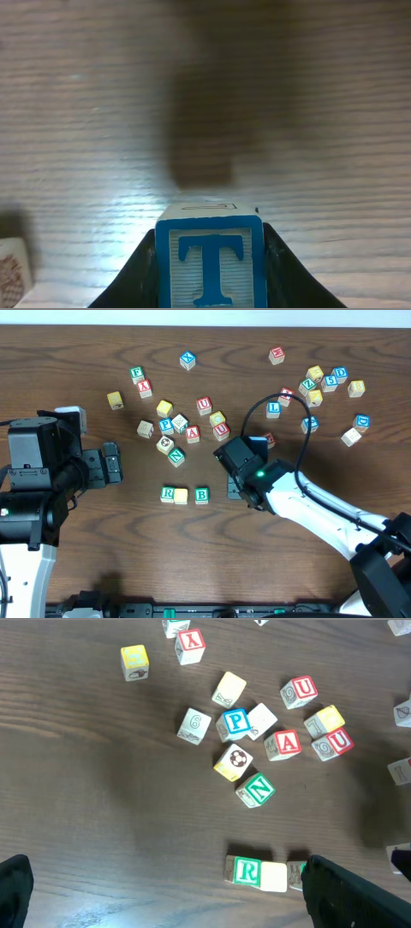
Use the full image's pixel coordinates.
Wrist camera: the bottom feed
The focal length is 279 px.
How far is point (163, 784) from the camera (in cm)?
34.0
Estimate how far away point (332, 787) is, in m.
0.367
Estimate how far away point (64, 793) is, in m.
0.324
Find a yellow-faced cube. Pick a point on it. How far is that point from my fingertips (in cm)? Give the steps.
Where the fingertips would meet: pixel (161, 872), depth ≈ 9.5 cm
Yellow-faced cube: pixel (275, 876), depth ≈ 30.1 cm
Forward = object depth − fingertip depth = 30.1 − 9.5 = 20.6 cm
Right of the fingertips ≈ 12.1 cm
Down from the fingertips ≈ 7.7 cm
Distance = √(forward² + right² + down²) = √(20.6² + 12.1² + 7.7²) = 25.1 cm
